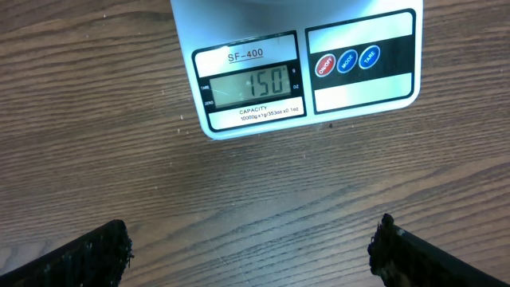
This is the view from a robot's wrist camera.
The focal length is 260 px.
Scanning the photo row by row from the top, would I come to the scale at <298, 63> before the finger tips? Yep
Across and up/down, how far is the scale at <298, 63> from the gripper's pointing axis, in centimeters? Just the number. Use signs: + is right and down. [2.8, -4.5]
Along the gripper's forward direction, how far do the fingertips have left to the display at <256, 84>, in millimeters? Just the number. 102
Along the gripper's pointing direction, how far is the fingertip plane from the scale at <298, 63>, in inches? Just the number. 4.1
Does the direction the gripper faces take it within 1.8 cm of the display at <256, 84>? Nope
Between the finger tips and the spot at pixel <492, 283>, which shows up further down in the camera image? The spot at pixel <492, 283>
